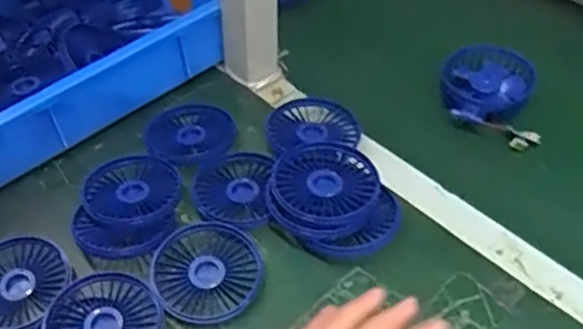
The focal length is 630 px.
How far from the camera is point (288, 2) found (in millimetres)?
783

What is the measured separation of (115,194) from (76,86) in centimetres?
10.7

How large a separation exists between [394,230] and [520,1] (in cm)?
49.3

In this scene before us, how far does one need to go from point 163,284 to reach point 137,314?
36 millimetres

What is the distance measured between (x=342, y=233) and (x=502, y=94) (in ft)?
0.83

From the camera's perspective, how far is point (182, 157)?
57.0 centimetres

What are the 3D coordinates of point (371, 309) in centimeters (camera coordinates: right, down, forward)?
(5.1, 9.7, 42.1)

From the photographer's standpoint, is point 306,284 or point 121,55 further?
point 121,55

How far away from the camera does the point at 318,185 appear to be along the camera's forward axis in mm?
530

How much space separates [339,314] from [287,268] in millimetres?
100

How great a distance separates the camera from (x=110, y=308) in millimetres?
463

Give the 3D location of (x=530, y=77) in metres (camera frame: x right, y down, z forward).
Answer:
(0.230, -0.084, 0.645)

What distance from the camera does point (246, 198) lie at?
55.0 centimetres

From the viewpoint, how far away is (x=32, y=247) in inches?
20.09

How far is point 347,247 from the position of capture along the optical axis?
1.651 ft

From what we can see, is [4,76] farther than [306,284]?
Yes

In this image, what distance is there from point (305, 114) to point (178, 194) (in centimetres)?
14.9

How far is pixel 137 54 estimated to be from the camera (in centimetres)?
58.4

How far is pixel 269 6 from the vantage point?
1.990 ft

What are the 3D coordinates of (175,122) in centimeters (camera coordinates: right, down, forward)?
(-11.7, -4.1, 61.3)
